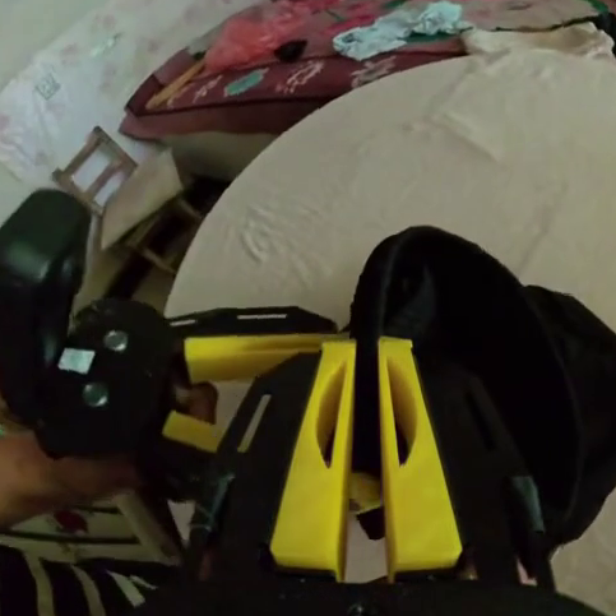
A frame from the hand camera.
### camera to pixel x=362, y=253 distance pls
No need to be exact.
20 inches

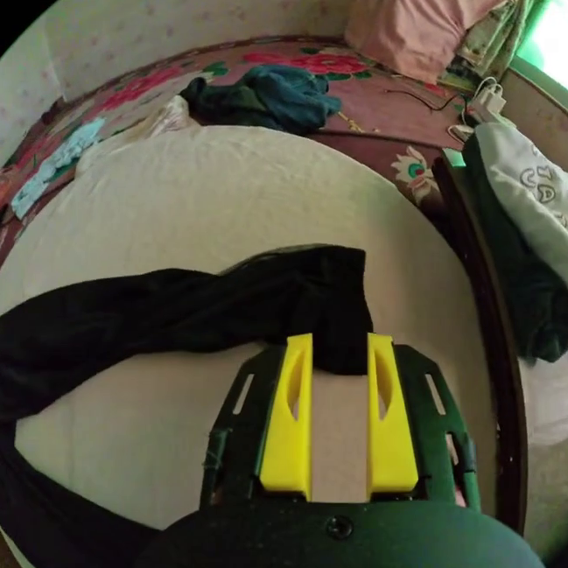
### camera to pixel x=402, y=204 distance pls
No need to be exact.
14 inches

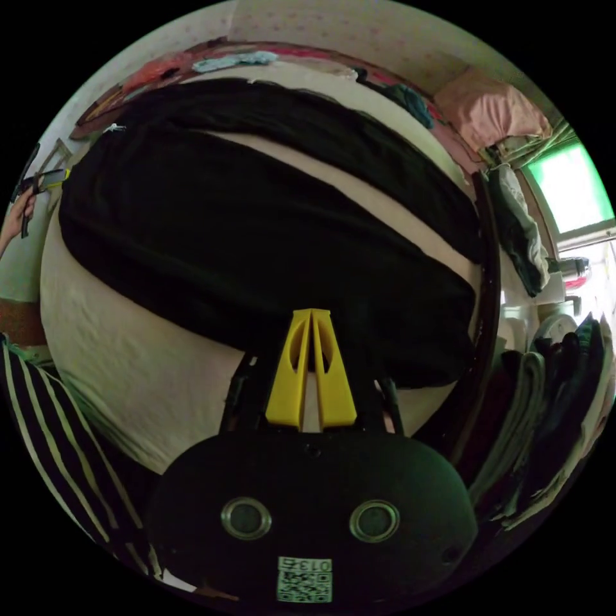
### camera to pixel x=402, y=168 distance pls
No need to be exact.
11 inches

